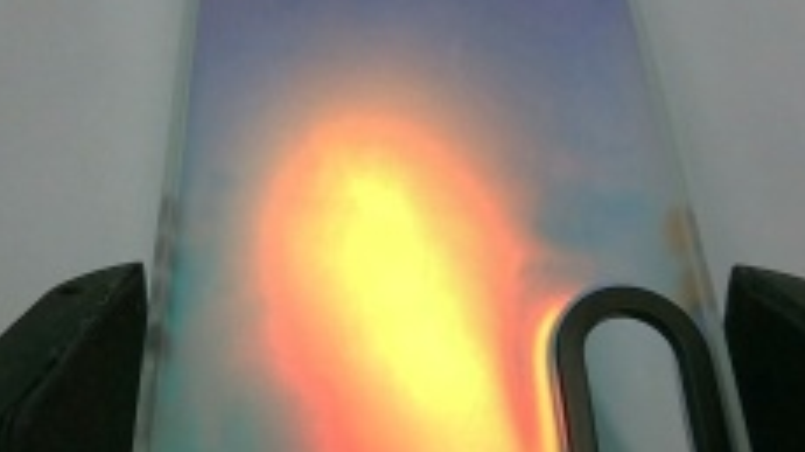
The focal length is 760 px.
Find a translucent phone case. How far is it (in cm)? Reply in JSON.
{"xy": [425, 218], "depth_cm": 9.6}
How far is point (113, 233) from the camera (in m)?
0.142
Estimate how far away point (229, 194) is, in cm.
9.8
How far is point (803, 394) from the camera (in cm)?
8.1
